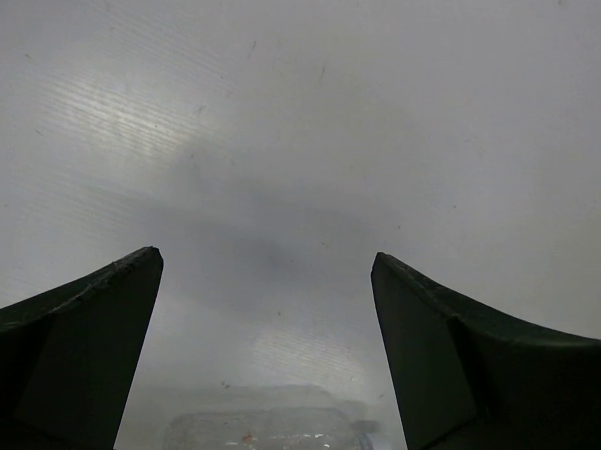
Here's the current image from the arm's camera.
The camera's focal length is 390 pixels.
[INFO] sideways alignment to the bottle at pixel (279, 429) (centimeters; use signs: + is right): 0.5
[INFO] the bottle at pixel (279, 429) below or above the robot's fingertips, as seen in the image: below
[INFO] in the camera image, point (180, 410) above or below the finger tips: below
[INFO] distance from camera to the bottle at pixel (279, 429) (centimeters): 38.1
